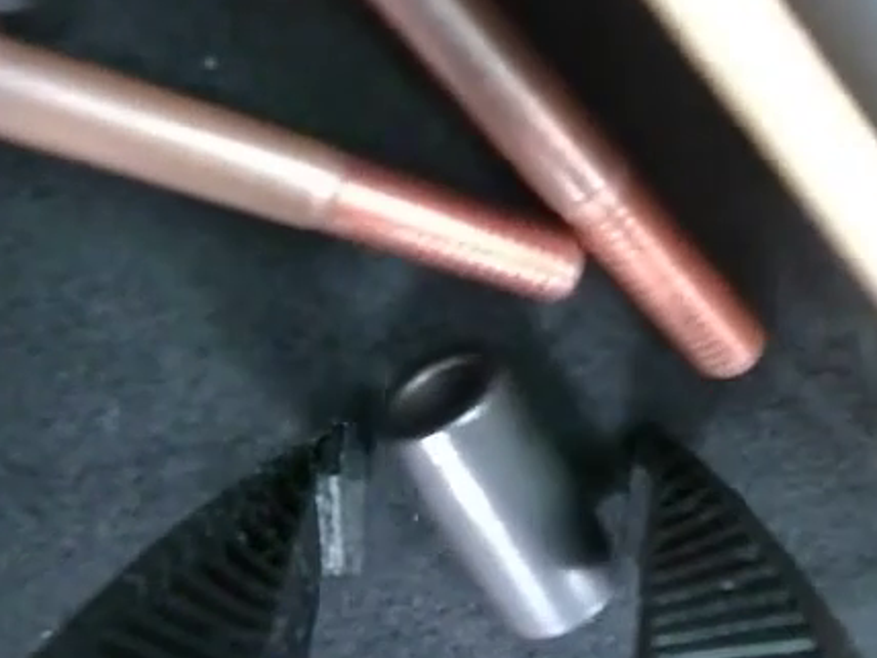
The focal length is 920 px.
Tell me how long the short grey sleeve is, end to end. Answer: approximately 43 mm
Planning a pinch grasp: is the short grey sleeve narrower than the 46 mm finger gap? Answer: yes
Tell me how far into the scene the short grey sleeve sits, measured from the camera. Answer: approximately 122 mm
